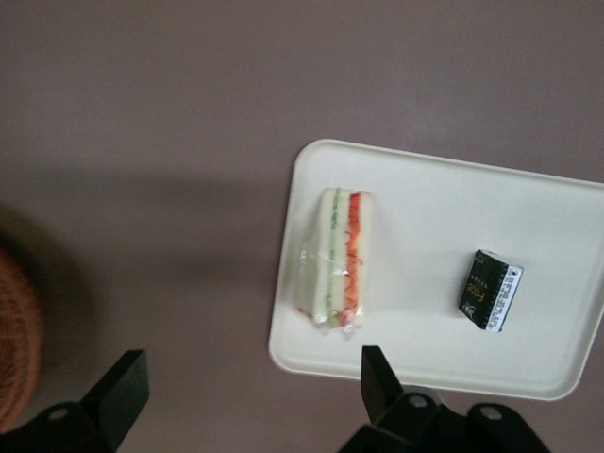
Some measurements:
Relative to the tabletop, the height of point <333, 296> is 9 cm.
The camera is 39 cm above the tabletop.
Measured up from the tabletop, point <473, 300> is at 3 cm.
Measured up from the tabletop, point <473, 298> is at 3 cm.
